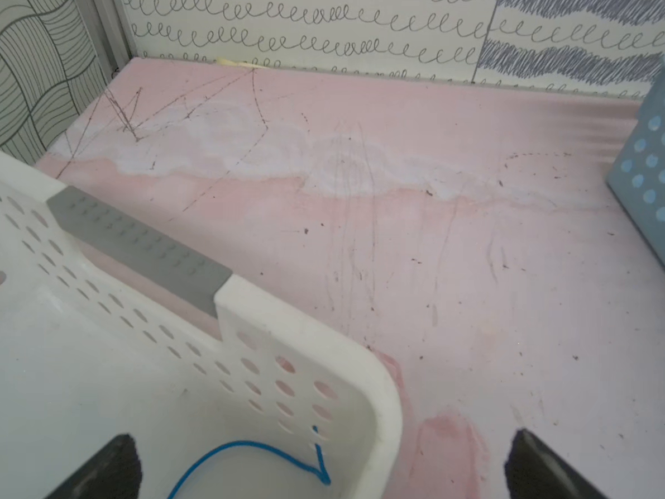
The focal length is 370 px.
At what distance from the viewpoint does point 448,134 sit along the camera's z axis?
12.50 inches

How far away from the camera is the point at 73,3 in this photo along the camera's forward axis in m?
0.359

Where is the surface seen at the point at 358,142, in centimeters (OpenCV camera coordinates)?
(2.0, -8.3, 30.7)

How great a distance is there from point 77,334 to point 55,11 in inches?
12.64

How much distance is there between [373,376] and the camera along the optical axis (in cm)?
10.8

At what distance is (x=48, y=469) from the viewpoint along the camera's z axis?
0.152m

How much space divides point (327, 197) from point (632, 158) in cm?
20.6

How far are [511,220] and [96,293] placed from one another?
24.7 centimetres

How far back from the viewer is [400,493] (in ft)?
0.518

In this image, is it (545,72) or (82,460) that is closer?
(82,460)

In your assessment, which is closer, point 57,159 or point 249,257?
point 249,257

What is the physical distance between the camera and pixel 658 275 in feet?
0.763

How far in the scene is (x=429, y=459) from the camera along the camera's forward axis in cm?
16.6

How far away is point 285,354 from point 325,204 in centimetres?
15.5

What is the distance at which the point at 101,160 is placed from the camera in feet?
0.918

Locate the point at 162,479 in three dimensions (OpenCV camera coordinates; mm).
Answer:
(-70, 87, 153)

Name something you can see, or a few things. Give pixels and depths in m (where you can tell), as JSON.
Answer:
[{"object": "white basket", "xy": [374, 398], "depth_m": 0.106}, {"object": "blue cable", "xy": [175, 491]}]
